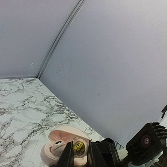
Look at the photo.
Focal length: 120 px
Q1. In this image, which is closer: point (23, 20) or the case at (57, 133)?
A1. case at (57, 133)

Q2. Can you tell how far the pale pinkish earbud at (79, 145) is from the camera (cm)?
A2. 9.3

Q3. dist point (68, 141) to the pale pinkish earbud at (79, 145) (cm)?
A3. 1.8

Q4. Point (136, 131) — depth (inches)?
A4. 24.0

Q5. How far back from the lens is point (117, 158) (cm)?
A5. 14.2

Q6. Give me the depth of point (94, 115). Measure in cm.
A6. 71.4

